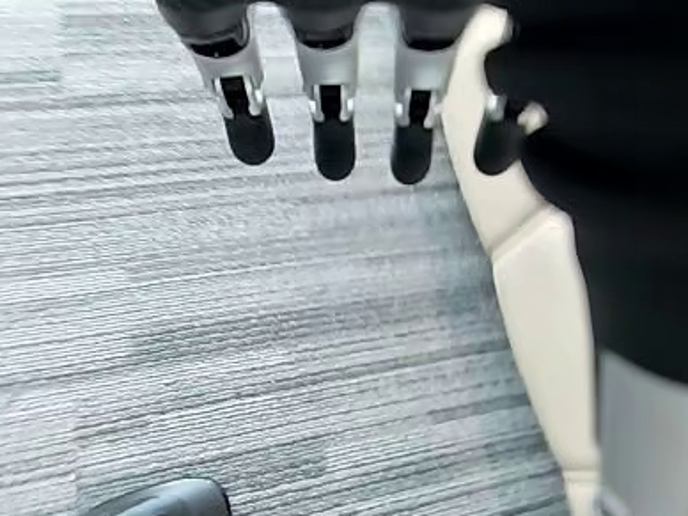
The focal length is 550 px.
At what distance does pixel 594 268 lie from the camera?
0.060m

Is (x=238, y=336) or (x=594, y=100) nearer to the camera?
(x=594, y=100)

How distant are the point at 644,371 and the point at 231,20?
0.326 feet

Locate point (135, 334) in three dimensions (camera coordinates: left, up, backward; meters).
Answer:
(0.191, -0.071, -0.552)

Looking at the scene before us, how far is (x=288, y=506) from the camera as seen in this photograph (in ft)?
1.648

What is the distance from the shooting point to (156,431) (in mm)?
523

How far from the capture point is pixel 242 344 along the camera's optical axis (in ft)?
1.812

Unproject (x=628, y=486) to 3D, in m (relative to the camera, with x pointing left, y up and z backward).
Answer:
(-0.033, -0.026, -0.060)

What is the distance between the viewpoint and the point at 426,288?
57.6 cm

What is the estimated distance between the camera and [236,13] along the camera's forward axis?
0.109 meters

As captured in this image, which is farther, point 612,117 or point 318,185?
point 318,185

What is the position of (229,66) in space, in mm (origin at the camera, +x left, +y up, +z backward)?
(28, 48, -146)

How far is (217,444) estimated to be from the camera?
52.0 cm

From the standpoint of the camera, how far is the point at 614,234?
0.055m

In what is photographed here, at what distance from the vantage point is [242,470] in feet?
1.682

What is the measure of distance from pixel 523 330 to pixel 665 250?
510 mm

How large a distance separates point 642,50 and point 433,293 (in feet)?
1.754

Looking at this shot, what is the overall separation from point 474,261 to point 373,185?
0.460ft

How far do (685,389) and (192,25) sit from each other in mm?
104

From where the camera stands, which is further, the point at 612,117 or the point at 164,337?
the point at 164,337

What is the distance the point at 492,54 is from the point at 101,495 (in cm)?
53.9
